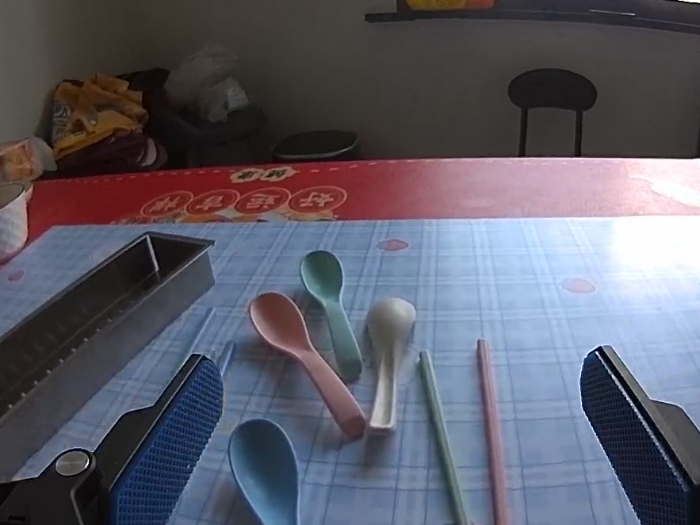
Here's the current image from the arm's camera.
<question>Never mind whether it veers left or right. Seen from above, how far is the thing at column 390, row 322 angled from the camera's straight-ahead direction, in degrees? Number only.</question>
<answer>17</answer>
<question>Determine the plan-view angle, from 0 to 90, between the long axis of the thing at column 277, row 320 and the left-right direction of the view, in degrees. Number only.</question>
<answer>62</answer>
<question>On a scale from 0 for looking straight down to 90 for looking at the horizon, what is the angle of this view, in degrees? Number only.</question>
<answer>60</answer>
